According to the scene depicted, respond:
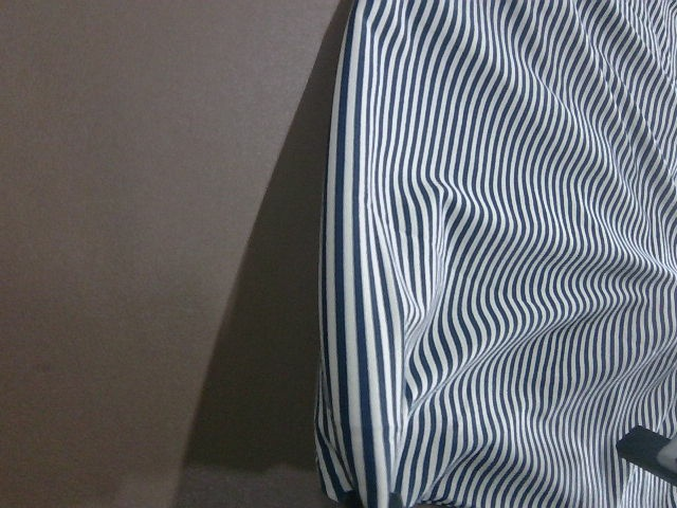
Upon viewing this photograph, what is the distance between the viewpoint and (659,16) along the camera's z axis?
376 mm

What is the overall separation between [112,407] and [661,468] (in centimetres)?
29.0

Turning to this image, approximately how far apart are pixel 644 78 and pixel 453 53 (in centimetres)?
20.2

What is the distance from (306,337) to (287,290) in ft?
0.064

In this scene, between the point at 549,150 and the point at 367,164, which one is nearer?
the point at 367,164

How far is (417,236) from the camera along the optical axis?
206mm

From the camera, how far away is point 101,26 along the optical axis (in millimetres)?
158

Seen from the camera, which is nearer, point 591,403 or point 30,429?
point 30,429

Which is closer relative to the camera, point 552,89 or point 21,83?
point 21,83

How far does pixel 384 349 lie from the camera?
0.141 meters

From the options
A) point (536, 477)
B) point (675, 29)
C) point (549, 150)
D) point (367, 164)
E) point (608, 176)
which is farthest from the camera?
point (675, 29)

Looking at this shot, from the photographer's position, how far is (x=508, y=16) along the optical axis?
0.270 metres

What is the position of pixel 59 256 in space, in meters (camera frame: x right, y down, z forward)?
(-0.083, 0.000, 0.146)

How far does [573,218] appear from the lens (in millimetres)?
282

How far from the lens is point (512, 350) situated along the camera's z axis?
0.241 metres

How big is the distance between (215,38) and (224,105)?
0.025 meters

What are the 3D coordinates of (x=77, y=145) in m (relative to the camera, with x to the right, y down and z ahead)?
(-0.081, -0.034, 0.152)

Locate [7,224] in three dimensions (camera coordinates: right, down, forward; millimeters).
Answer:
(-94, -9, 140)

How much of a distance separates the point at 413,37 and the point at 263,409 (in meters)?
0.174

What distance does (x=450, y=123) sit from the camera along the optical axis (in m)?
0.235

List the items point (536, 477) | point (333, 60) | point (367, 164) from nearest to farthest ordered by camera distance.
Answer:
1. point (367, 164)
2. point (333, 60)
3. point (536, 477)

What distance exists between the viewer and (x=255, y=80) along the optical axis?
0.615 feet

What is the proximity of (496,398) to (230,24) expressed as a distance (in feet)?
0.648
